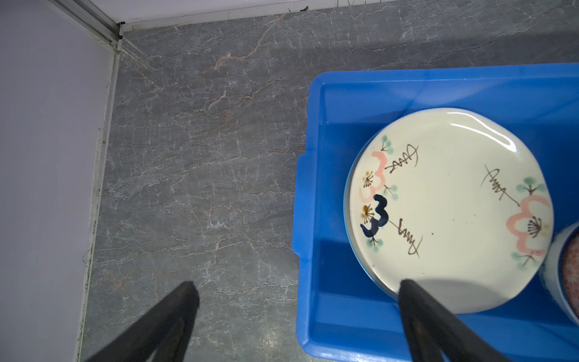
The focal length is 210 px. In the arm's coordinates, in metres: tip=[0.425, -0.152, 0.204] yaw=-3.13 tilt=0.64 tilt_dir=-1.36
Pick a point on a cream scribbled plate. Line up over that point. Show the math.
Cream scribbled plate: pixel (449, 209)
Spot straight below the gripper: (306, 255)
Gap right in the picture ≈ 0.156 m
Gap up in the picture ≈ 0.039 m
Picture right, in the arm's axes = (cos(yaw), sin(yaw)) = (cos(-3.13), sin(-3.13)) = (-1.000, -0.012)
Picture up, in the arm's axes = (-sin(yaw), cos(yaw)) = (0.012, -1.000)
Move = gap right × picture right + gap up × picture up = 0.156 × (-1.000, -0.012) + 0.039 × (0.012, -1.000) = (-0.156, -0.041) m
Target = tip + move = (0.425, -0.152) + (-0.156, -0.041) = (0.269, -0.193) m
Length of the move = √((-0.156)² + (-0.041)²) = 0.161 m
Already lined up (within 0.02 m)? 0.161 ≥ 0.02, so no
